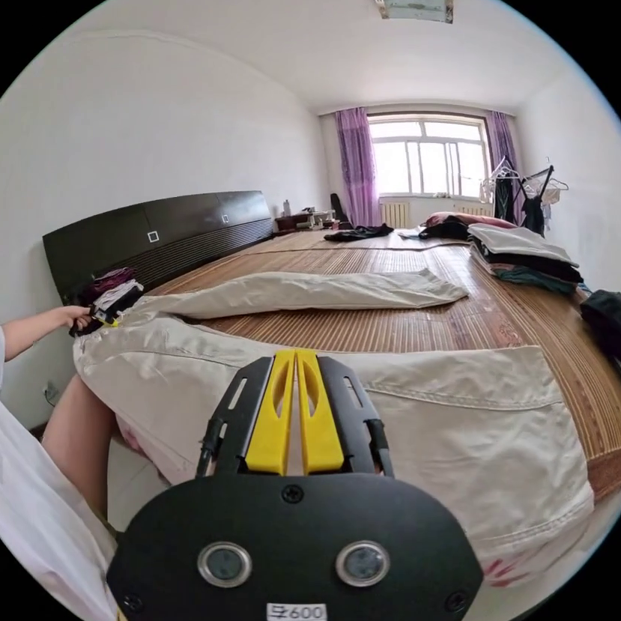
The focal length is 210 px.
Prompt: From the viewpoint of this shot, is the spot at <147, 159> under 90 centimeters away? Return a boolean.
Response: False

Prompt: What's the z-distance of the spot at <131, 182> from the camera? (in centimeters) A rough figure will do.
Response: 119 centimeters

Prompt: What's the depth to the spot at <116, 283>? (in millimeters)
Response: 841 millimeters

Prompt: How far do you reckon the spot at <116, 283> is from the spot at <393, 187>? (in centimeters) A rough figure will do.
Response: 542 centimeters

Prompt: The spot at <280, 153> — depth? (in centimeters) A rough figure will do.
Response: 293 centimeters

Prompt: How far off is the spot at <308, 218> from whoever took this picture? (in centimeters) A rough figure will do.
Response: 286 centimeters

